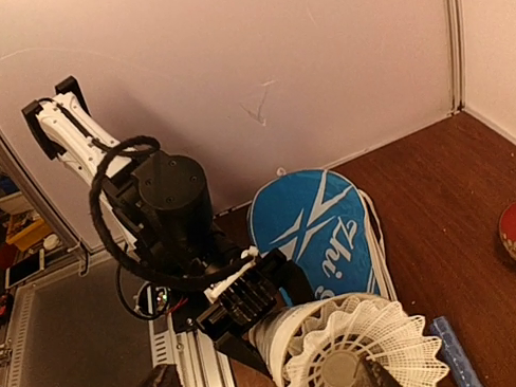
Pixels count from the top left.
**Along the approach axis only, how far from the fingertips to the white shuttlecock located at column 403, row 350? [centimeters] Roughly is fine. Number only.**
4

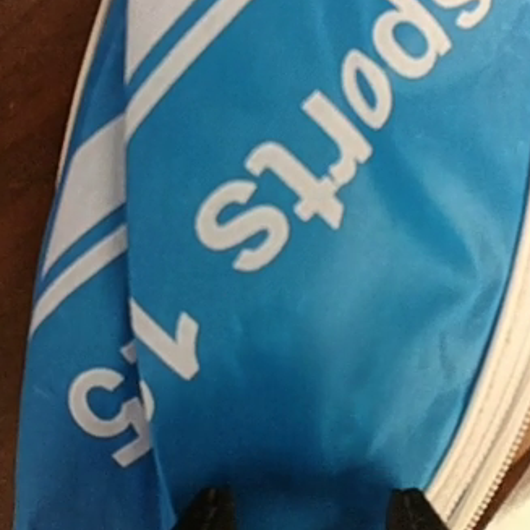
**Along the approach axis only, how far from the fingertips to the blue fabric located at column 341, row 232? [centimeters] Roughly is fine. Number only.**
3

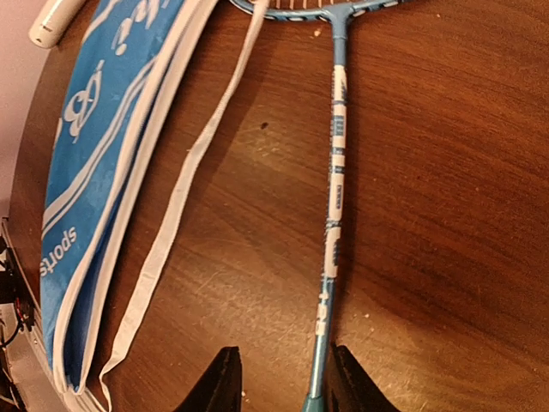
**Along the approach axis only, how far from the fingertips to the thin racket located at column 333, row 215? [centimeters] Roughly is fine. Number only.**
6

